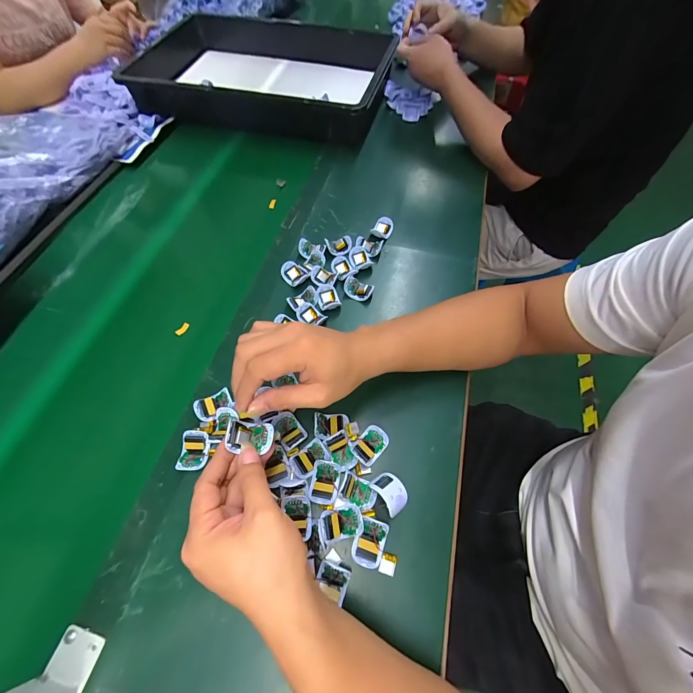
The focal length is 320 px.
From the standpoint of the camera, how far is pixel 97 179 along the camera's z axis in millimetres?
637

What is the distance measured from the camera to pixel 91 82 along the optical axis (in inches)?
27.81

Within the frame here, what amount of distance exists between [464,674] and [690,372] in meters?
0.45

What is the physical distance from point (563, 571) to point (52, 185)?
92.3 cm

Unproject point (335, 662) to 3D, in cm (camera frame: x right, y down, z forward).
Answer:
(-0.8, 21.3, 21.3)

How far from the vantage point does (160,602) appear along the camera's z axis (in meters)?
0.30

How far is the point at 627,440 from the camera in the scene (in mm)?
266

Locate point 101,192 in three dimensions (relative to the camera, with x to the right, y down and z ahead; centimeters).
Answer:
(-51.1, -32.0, 65.8)

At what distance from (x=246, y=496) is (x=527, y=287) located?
37.9cm

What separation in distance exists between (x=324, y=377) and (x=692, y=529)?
0.26 metres

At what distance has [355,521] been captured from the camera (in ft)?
1.05

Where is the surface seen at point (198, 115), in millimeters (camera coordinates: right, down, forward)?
(-321, -502, 686)

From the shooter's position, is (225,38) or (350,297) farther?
(225,38)

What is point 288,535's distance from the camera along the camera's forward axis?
239mm

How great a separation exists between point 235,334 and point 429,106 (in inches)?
26.63

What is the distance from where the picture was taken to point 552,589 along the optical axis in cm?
32.8

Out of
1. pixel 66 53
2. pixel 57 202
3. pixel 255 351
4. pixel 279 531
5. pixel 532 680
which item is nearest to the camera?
pixel 279 531

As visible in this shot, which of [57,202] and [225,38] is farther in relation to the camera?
[225,38]

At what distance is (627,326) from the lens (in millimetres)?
287

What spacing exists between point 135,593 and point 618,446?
46.2 cm

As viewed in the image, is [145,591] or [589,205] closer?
[145,591]

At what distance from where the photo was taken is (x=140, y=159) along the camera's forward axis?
0.67 m

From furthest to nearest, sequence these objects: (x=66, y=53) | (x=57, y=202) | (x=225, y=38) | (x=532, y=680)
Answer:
1. (x=225, y=38)
2. (x=66, y=53)
3. (x=57, y=202)
4. (x=532, y=680)
